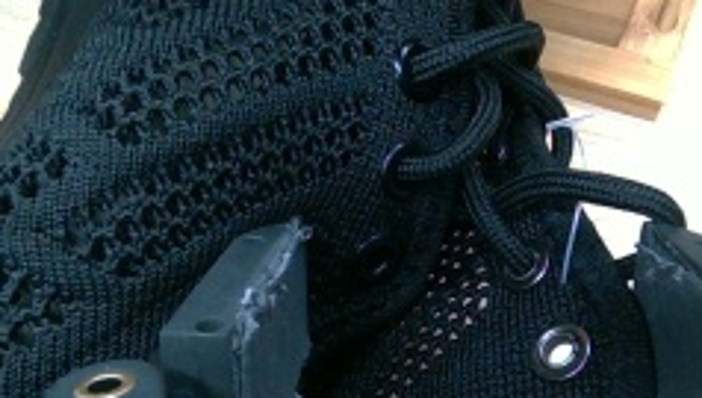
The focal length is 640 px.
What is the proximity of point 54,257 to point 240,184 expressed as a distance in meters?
0.03

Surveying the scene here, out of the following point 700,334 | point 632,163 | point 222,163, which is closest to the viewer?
point 700,334

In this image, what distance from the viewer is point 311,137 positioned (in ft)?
0.33

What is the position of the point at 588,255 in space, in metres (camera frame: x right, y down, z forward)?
(0.037, 0.009, 0.096)

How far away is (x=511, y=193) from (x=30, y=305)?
0.243 ft

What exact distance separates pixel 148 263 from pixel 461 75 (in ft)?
0.19

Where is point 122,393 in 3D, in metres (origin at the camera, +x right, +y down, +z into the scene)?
(-0.023, 0.020, 0.066)

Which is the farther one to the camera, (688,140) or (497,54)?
(688,140)

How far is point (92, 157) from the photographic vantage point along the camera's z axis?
10.0 cm

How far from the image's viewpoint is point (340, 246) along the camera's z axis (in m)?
0.10

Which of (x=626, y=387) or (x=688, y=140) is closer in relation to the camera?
(x=626, y=387)

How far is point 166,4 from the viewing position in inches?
4.38

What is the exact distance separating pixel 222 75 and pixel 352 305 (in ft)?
0.13

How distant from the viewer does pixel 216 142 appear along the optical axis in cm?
10.0

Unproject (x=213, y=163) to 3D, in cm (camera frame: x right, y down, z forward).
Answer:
(-2.0, -0.5, 10.0)

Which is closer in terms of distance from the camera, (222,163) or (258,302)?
(258,302)

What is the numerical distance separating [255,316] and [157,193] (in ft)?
0.10

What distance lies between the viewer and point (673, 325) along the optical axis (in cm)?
8.5

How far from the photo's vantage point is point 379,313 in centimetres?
10.1

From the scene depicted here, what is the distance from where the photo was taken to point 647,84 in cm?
20.9

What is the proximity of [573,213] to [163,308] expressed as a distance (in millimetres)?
65

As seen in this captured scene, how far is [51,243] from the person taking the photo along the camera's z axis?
98 mm

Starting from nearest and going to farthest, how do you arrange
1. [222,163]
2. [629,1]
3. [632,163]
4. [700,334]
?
[700,334] → [222,163] → [632,163] → [629,1]
